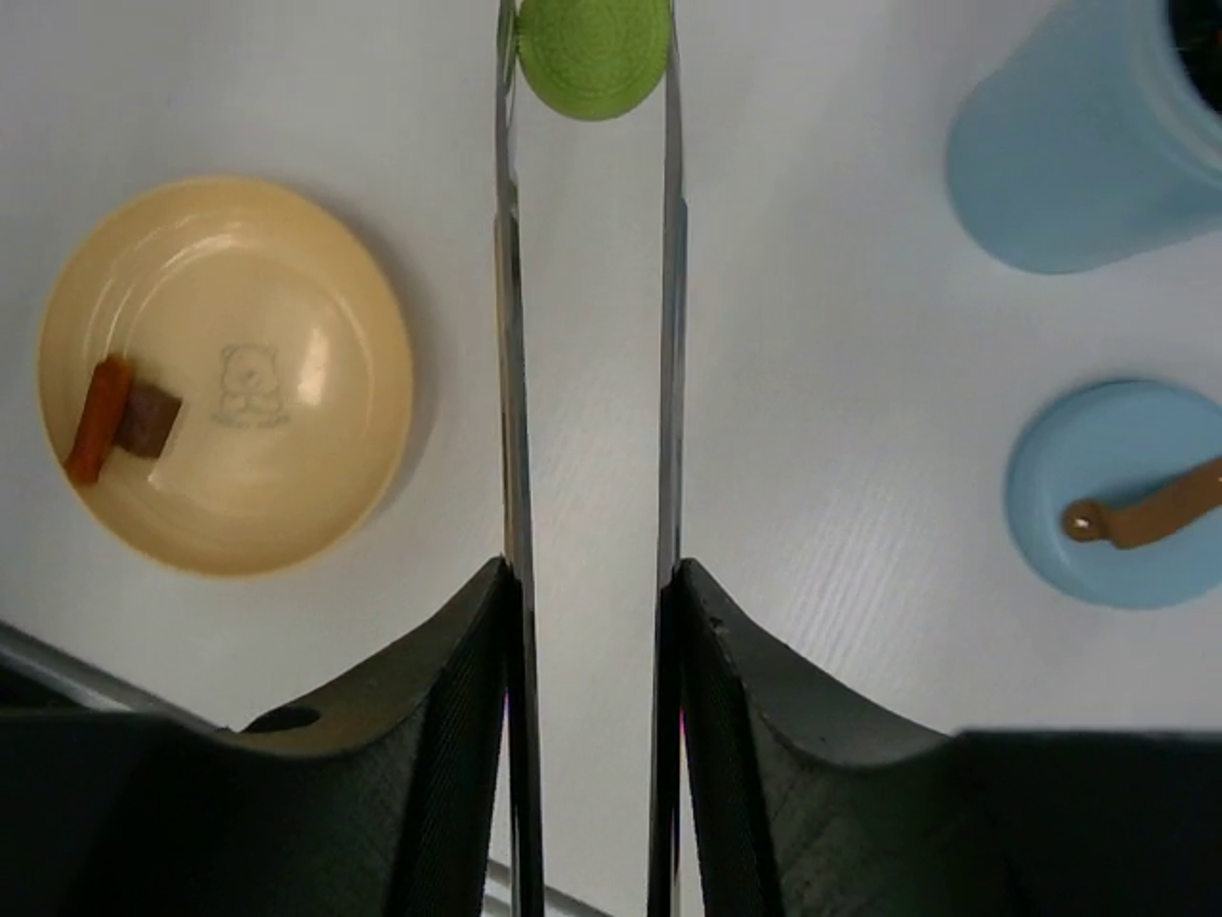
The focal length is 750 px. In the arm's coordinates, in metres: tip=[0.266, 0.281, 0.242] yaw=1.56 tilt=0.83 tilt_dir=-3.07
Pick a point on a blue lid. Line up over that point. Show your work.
Blue lid: at (1114, 440)
Going straight down, the gripper lands at: (635, 485)
Error right in the image ≈ 0.221 m
Error up in the image ≈ 0.025 m
Image right, in the arm's axes = (cos(yaw), sin(yaw)) = (cos(1.56), sin(1.56)) = (0.011, 1.000)
Image up, in the arm's axes = (-sin(yaw), cos(yaw)) = (-1.000, 0.011)
Move = error right · image right + error up · image up = 0.221 · (0.011, 1.000) + 0.025 · (-1.000, 0.011) = (-0.023, 0.221) m
Goal = tip + move = (0.266, 0.281) + (-0.023, 0.221) = (0.243, 0.502) m
Length of the move = √((-0.023)² + 0.221²) = 0.222 m
Lined up before moving (within 0.02 m)? 0.222 ≥ 0.02, so no
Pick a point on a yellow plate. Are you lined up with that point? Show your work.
Yellow plate: at (243, 304)
Going straight down, the gripper lands at: (635, 485)
Error right in the image ≈ -0.205 m
Error up in the image ≈ 0.091 m
Image right, in the arm's axes = (cos(yaw), sin(yaw)) = (cos(1.56), sin(1.56)) = (0.011, 1.000)
Image up, in the arm's axes = (-sin(yaw), cos(yaw)) = (-1.000, 0.011)
Move = error right · image right + error up · image up = -0.205 · (0.011, 1.000) + 0.091 · (-1.000, 0.011) = (-0.093, -0.204) m
Goal = tip + move = (0.266, 0.281) + (-0.093, -0.204) = (0.173, 0.077) m
Length of the move = √((-0.093)² + (-0.204)²) = 0.224 m
Lined up (within 0.02 m)? 0.224 ≥ 0.02, so no
